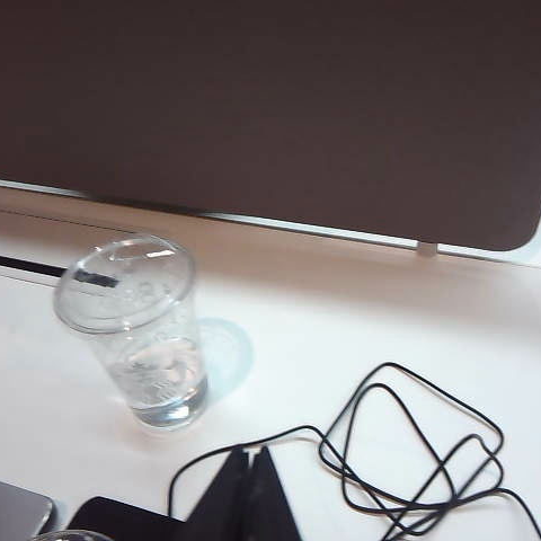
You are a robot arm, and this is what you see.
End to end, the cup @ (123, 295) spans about 0.148 m.
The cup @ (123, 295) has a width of 0.079 m.
